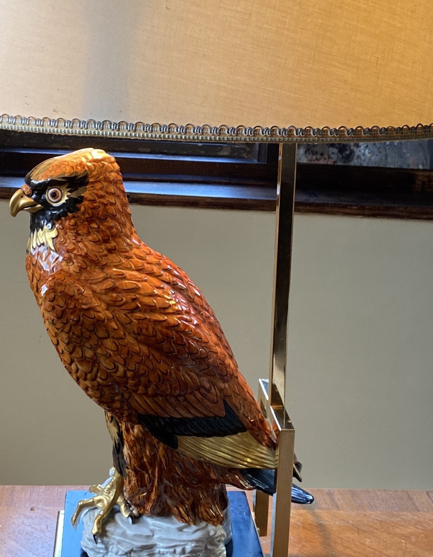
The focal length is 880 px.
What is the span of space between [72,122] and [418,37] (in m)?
0.25

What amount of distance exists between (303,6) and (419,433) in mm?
1282

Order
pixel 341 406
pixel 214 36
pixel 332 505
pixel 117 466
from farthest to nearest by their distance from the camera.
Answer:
pixel 341 406 > pixel 332 505 > pixel 117 466 > pixel 214 36

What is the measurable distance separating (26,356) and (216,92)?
1109 millimetres

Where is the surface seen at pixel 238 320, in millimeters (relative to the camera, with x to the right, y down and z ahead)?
(40, 75, 1596)

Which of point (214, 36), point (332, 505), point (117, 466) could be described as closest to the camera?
point (214, 36)

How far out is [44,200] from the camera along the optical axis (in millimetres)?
763

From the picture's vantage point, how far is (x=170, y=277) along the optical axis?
2.65 feet

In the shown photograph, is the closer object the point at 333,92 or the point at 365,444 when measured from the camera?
the point at 333,92

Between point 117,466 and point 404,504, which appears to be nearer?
point 117,466

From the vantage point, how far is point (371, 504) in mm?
1143

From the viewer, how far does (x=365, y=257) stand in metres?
1.58

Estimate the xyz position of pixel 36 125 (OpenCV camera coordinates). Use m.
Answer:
(-0.12, -0.10, 0.57)

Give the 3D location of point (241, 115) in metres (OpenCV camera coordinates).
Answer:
(0.02, -0.11, 0.56)

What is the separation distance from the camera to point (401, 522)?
3.60ft

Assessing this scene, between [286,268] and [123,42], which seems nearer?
[123,42]

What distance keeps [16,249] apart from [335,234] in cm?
56

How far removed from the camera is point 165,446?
843mm

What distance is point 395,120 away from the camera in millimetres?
602

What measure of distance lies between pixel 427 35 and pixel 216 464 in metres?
0.45

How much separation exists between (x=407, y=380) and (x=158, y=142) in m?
0.66

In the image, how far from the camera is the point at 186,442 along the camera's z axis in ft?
2.71

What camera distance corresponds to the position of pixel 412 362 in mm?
1654
